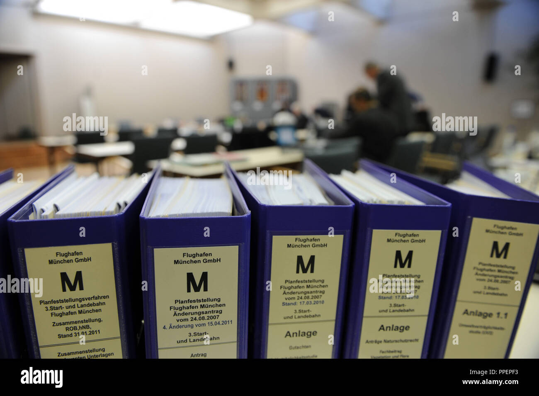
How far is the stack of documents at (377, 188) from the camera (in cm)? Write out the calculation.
Endpoints: (329, 175), (424, 204)
True size ≈ 19.8 cm
Apparent size = √((424 − 329)² + (204 − 175)²) = 99 px
Focal length ≈ 330 px
Depth = focal length × true size / apparent size = 330 × 19.8 / 99 = 66.0 cm
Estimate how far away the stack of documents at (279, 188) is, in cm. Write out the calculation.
Endpoints: (236, 173), (333, 203)
True size ≈ 20.2 cm
Apparent size = √((333 − 236)² + (203 − 173)²) = 102 px
Depth = focal length × true size / apparent size = 330 × 20.2 / 102 = 65.4 cm
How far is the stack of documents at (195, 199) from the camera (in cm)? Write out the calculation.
Endpoints: (152, 200), (233, 200)
True size ≈ 14.6 cm
Apparent size = 233 − 152 = 81 px
Depth = focal length × true size / apparent size = 330 × 14.6 / 81 = 59.5 cm
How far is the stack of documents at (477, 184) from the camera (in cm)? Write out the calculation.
Endpoints: (459, 175), (510, 197)
True size ≈ 12.4 cm
Apparent size = √((510 − 459)² + (197 − 175)²) = 56 px
Depth = focal length × true size / apparent size = 330 × 12.4 / 56 = 73.1 cm
